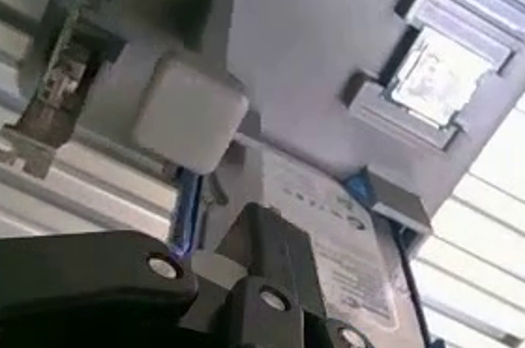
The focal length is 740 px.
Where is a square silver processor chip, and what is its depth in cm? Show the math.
Pixel: (437, 79)
Endpoints: (418, 114), (460, 43)
Span in pixels = √((460 − 418)² + (114 − 43)²) = 82 px
Actual span ≈ 3.6 cm
Depth = focal length × actual span ÷ span in pixels = 740 × 3.6 ÷ 82 = 32.5 cm
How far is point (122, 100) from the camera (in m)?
0.356
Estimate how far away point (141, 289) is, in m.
0.102
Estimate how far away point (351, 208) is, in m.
0.348
